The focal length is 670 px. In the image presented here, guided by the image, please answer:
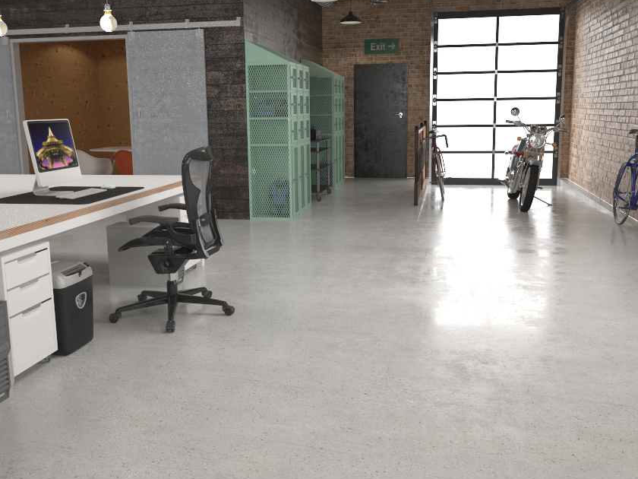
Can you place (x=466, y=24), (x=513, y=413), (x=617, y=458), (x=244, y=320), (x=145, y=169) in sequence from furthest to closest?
(x=466, y=24)
(x=145, y=169)
(x=244, y=320)
(x=513, y=413)
(x=617, y=458)

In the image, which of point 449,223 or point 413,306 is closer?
point 413,306

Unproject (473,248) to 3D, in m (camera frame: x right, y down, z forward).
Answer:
(1.44, 0.08, 6.31)

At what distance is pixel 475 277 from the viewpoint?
5220 millimetres

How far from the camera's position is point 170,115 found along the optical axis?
7993 millimetres

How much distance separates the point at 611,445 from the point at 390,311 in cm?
189

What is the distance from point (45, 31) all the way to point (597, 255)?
22.0 ft

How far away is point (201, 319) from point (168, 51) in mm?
4617

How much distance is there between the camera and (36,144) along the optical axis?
416cm

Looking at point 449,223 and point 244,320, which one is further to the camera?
point 449,223

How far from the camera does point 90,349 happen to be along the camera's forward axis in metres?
3.75

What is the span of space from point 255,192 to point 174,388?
5227 millimetres

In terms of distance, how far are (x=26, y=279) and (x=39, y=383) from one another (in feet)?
1.68

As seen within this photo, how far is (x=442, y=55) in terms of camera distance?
12.1m

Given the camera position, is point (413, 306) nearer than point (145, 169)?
Yes

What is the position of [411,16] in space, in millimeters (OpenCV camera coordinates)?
(1666, -4027, 12082)

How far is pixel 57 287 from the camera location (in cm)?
355

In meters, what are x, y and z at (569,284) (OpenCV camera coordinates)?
(1.84, 0.33, 4.99)

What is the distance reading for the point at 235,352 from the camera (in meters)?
3.69

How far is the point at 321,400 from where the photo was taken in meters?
3.07

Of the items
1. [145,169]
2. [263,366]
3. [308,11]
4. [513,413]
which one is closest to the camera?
[513,413]

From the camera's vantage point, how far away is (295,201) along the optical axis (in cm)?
811

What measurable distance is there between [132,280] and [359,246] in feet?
7.41
